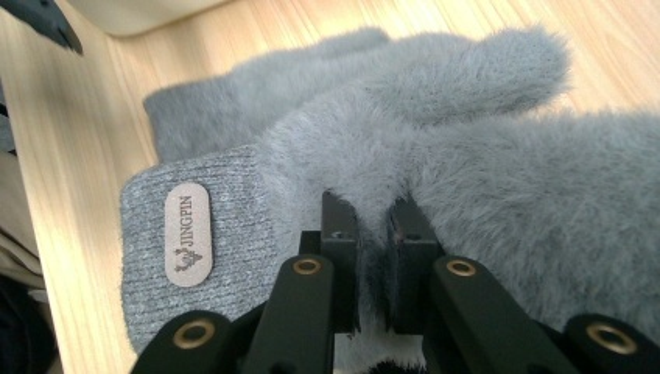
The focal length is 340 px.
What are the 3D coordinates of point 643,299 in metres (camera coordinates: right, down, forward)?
(0.077, 0.027, 0.082)

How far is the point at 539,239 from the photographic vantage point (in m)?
0.092

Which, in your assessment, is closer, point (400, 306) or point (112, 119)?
point (400, 306)

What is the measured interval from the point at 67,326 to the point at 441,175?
23.0cm

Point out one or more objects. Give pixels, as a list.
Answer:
- JINGPIN label [187, 234]

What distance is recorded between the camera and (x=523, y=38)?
0.175m

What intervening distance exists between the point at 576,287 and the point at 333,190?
0.070m

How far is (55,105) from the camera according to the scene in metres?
0.237

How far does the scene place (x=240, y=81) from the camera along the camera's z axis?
0.212 m

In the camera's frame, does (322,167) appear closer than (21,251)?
Yes

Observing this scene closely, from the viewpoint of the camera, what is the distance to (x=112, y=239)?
0.213 meters

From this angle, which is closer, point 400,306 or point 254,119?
point 400,306

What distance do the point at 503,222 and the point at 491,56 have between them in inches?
4.48

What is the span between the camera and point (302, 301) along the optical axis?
0.060 meters

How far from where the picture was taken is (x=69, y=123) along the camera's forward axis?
234 millimetres

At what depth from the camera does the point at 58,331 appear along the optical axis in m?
0.200

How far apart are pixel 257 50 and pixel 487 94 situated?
0.163 m

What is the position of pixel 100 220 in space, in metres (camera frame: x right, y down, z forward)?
(-0.147, 0.021, 0.216)
